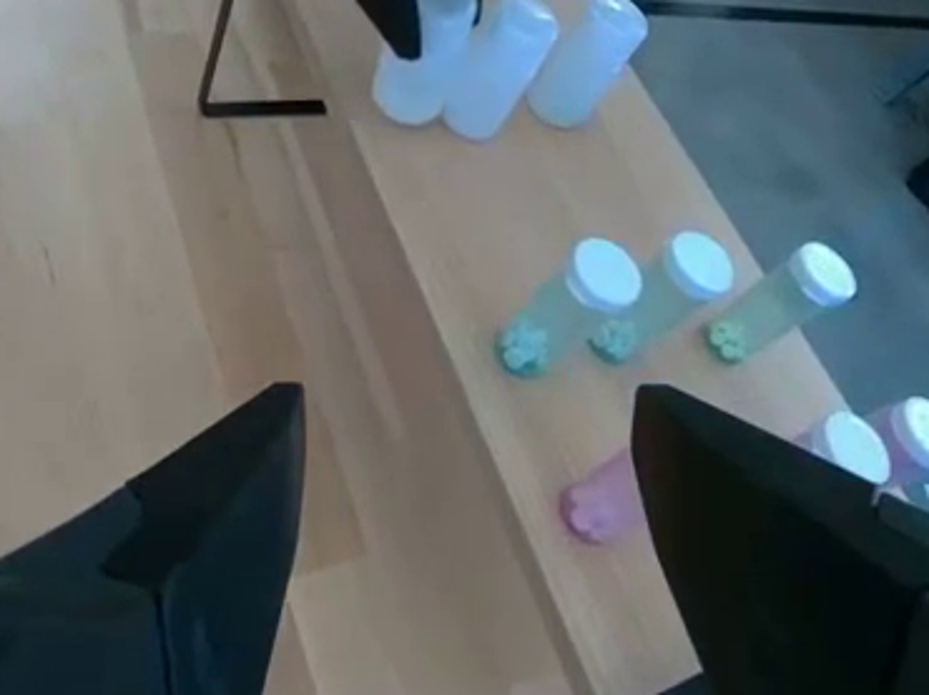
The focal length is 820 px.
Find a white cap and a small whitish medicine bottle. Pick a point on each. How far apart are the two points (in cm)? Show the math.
White cap: pixel (696, 257), depth ≈ 29.8 cm
Small whitish medicine bottle: pixel (596, 287), depth ≈ 27.0 cm
Difference across the image ≈ 4.6 cm
Depth difference = 29.8 - 27.0 = 2.8 cm
Straight-line distance = √(difference across the image² + depth difference²) = √(4.6² + 2.8²) = 5.4 cm
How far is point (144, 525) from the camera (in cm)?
6.7
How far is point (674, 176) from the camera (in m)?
0.424
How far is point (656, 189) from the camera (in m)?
0.412
